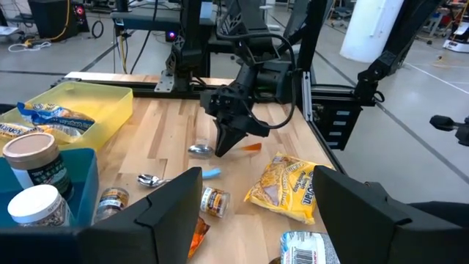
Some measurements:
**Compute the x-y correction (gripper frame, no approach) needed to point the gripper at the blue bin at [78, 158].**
left: 28.1 cm, down: 12.0 cm

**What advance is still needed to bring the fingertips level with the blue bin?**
26.6 cm

